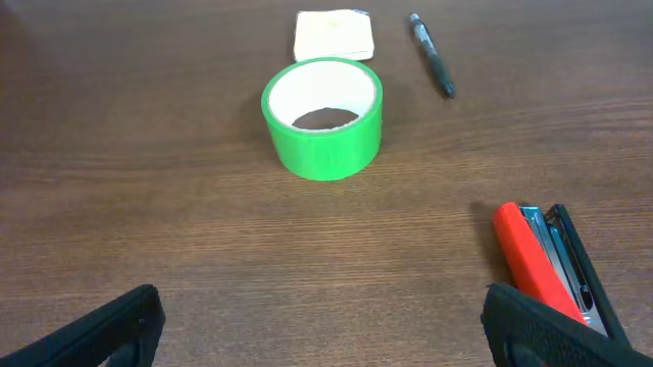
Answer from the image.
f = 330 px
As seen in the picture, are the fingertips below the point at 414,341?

No.

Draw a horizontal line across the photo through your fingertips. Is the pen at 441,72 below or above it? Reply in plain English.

In the photo, the pen at 441,72 is above the fingertips.

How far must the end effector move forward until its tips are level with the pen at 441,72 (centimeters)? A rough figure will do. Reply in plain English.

Looking down the gripper's axis, the fingertips are behind the pen at 441,72 by 25 cm.

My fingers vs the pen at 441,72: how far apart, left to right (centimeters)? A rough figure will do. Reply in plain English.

The lateral offset of the pen at 441,72 from the gripper fingertips is 11 cm to the right.

